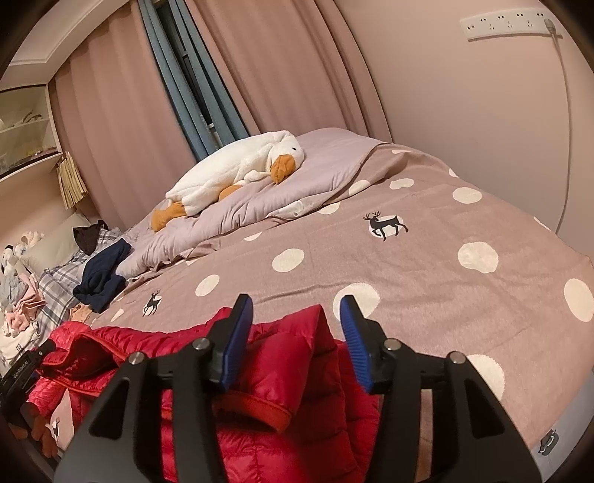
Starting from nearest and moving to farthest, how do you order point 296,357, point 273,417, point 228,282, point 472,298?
point 273,417
point 296,357
point 472,298
point 228,282

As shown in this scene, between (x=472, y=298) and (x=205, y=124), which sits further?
(x=205, y=124)

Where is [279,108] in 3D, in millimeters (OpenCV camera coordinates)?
(-109, -790, 1169)

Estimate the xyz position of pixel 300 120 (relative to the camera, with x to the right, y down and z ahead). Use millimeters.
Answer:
(16, -728, 1215)

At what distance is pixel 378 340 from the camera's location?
8.0 centimetres

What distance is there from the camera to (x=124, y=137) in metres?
1.104

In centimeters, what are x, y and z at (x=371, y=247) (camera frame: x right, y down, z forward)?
(12.1, 0.7, 36.5)

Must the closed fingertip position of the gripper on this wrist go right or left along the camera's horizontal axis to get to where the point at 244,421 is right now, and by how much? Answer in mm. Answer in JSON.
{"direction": "left", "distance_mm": 25}

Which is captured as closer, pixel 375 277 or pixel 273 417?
pixel 273 417

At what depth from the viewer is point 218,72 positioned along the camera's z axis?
1000 mm

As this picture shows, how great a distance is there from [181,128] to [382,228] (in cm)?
136.8

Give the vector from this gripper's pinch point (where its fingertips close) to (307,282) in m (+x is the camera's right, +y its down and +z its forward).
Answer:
(0.014, 0.026, 0.227)

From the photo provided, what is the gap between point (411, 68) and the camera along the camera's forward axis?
2.406ft

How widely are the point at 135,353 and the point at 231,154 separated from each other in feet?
2.695

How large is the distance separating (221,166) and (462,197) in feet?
2.455

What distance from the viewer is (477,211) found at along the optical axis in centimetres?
30.9

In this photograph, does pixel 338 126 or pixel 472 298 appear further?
pixel 338 126

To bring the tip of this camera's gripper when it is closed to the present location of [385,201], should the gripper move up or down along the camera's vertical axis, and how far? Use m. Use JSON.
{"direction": "up", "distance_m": 0.128}

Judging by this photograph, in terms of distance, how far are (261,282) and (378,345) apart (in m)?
0.344

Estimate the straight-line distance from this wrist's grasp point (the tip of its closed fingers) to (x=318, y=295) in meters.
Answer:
0.201

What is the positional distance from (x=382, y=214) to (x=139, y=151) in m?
1.569

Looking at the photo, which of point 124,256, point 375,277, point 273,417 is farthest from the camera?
point 124,256

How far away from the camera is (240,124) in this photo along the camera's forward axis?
1.185m

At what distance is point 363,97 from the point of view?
1156 mm

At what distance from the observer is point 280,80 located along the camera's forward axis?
1081mm

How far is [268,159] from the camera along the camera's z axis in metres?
0.794

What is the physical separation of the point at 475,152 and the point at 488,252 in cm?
71.2
